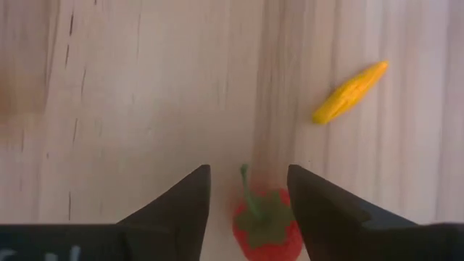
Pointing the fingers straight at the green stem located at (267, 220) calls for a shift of 1.0 centimetres to the right and 3.3 centimetres down.
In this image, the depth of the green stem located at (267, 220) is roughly 12.5 centimetres.
